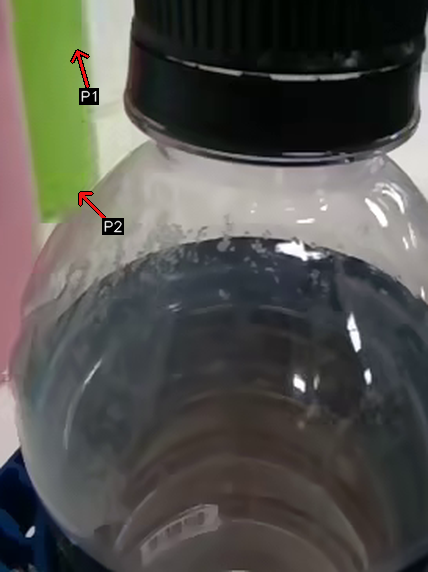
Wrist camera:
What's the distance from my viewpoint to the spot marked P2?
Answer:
Depth: 0.466 m.
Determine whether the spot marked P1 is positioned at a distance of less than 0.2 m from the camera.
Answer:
no
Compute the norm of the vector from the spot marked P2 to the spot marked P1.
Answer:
About 0.104 m.
